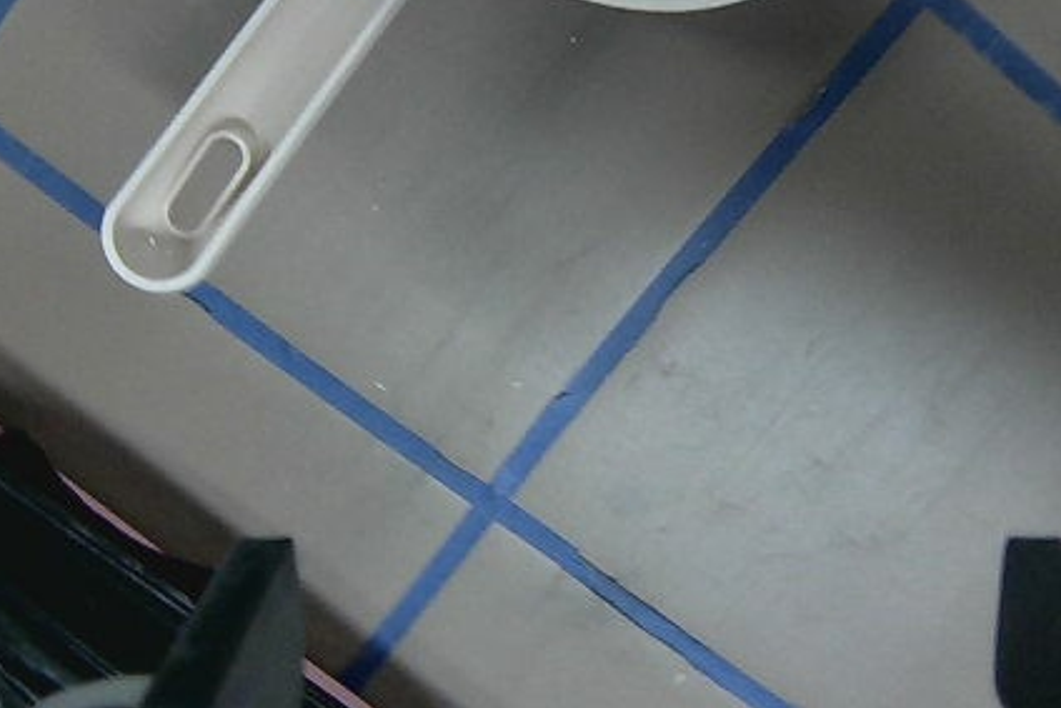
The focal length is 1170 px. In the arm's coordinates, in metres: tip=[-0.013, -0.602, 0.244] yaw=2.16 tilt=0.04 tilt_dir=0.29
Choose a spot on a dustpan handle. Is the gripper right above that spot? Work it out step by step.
Dustpan handle: pixel (281, 71)
Going straight down, the gripper lands at: (625, 200)
Gap right in the picture ≈ -0.095 m
Gap up in the picture ≈ 0.051 m
Picture right, in the arm's axes = (cos(yaw), sin(yaw)) = (cos(2.16), sin(2.16)) = (-0.556, 0.831)
Picture up, in the arm's axes = (-sin(yaw), cos(yaw)) = (-0.831, -0.556)
Move = gap right × picture right + gap up × picture up = -0.095 × (-0.556, 0.831) + 0.051 × (-0.831, -0.556) = (0.010, -0.107) m
Target = tip + move = (-0.013, -0.602) + (0.010, -0.107) = (-0.003, -0.709) m
Length of the move = √(0.010² + (-0.107)²) = 0.107 m
Lined up (within 0.02 m)? 0.107 ≥ 0.02, so no
